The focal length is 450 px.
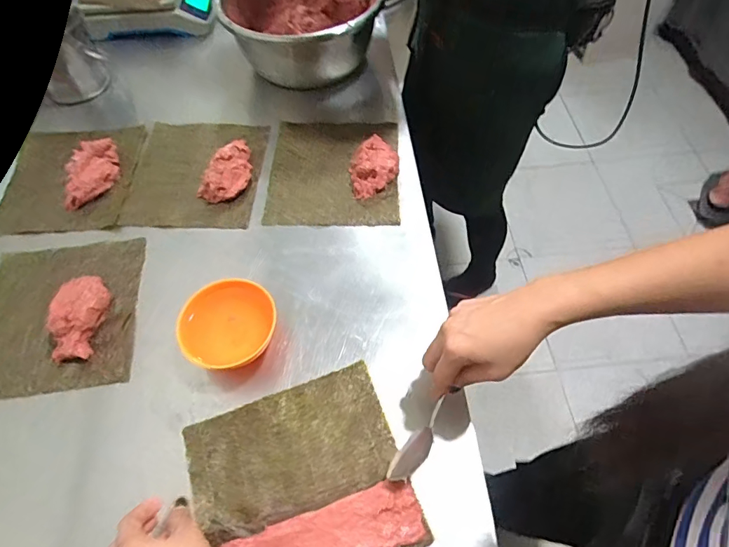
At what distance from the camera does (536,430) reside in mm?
1161

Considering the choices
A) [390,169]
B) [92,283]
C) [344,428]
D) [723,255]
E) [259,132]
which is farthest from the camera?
[259,132]

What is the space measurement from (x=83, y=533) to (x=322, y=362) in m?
0.27

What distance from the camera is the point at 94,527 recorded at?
429 mm

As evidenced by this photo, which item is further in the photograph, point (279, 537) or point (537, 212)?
point (537, 212)

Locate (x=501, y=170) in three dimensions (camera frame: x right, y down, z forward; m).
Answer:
(0.340, -0.257, 1.125)

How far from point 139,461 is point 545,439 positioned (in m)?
1.01

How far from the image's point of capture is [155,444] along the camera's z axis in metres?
0.47

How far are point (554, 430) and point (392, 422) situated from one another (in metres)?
0.87

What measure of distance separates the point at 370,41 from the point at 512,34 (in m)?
0.24

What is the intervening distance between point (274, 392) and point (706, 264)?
407 mm

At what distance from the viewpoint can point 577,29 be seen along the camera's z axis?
2.478 ft

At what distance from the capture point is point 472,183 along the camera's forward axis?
120.2 centimetres

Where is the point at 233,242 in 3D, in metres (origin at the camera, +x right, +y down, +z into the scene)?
(-0.173, -0.041, 0.595)

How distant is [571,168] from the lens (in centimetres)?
169.0

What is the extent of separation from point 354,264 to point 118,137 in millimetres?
437

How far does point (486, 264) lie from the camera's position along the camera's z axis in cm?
137.0

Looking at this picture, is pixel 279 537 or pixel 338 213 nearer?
pixel 279 537

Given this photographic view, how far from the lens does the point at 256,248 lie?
58.8 cm

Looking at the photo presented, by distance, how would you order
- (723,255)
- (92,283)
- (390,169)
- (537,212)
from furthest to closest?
1. (537,212)
2. (390,169)
3. (92,283)
4. (723,255)

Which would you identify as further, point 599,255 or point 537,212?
point 537,212

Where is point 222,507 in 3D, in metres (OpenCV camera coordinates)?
(-0.136, 0.224, 0.435)

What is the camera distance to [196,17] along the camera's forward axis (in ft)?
2.80
